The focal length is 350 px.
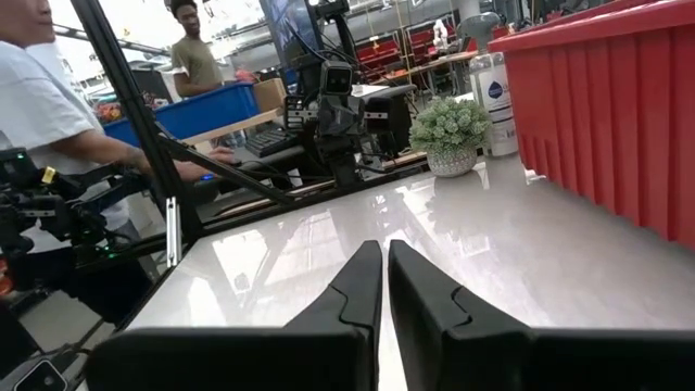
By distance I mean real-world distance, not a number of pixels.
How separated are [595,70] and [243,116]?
2192mm

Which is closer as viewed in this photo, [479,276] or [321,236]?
[479,276]

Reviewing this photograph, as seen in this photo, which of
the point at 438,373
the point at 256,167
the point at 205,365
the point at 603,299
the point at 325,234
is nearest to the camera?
the point at 205,365

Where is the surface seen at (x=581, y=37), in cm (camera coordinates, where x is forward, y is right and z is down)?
(34.6, 23.3, -15.9)

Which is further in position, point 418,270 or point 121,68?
point 121,68

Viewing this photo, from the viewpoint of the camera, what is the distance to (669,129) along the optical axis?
0.972 feet

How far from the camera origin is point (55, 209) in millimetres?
688

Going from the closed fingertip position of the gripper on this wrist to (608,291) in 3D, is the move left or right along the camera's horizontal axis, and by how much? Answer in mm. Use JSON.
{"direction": "right", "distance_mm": 238}

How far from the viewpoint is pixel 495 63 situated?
70.1 centimetres

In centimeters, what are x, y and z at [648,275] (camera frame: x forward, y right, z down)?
(33.6, 29.1, 7.6)

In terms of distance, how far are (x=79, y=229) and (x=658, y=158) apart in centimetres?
99.7

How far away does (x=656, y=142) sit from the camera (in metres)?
0.319

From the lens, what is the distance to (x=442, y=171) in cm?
73.4

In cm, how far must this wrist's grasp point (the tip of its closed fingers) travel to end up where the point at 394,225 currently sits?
49.7

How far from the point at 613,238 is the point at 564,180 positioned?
0.128 meters

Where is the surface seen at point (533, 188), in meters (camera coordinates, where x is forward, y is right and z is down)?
(0.578, 0.307, -0.014)

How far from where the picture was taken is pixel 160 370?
0.035 meters

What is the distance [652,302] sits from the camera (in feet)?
1.001

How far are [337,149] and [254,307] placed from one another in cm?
38.8

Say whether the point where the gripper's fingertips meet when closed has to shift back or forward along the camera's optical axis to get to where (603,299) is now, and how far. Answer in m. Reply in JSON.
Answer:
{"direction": "forward", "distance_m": 0.215}

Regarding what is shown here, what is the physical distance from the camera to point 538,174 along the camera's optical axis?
57.9 cm

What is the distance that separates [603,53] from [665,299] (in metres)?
0.236

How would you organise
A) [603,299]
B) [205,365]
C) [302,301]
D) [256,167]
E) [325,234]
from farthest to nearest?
[256,167] > [325,234] > [302,301] > [603,299] > [205,365]

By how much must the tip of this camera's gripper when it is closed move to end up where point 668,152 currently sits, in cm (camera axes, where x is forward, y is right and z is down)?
(19.6, 27.1, -5.8)

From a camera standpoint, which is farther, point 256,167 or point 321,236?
point 256,167

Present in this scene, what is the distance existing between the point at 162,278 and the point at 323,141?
0.416 m

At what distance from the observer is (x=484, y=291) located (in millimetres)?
387
